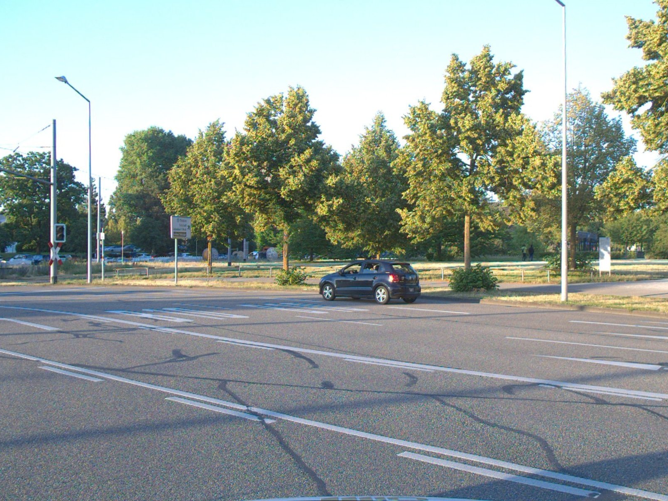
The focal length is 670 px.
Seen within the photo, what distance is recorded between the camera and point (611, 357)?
34.7 feet

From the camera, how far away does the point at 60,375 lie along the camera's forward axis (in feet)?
27.8

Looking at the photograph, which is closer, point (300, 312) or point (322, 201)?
point (300, 312)

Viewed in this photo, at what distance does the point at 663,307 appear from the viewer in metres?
19.3

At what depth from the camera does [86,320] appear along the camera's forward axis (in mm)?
15595

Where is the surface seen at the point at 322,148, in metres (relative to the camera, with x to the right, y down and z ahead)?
(-0.56, -4.85, 33.72)

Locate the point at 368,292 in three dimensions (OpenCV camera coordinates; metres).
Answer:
(1.18, 1.35, 22.73)

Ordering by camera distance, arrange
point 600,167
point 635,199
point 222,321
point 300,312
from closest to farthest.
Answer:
point 222,321 < point 300,312 < point 635,199 < point 600,167

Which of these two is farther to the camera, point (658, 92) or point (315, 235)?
point (315, 235)

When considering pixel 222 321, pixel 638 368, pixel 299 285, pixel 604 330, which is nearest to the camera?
pixel 638 368

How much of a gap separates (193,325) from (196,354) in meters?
4.47

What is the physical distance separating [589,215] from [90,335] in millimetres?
26588

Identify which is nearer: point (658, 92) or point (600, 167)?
point (658, 92)

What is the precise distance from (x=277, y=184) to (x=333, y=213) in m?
3.03

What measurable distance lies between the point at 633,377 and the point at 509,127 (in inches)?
712

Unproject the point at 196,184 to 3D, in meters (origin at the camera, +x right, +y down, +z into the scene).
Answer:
(-9.22, -4.18, 45.09)

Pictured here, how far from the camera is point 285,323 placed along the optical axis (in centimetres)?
1539

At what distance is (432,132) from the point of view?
2454 cm

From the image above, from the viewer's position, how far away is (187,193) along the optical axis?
4548 centimetres

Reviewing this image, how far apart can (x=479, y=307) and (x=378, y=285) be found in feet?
11.1

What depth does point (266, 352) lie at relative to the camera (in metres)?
10.7

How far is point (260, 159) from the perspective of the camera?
3197 cm

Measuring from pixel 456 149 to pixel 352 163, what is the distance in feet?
37.9
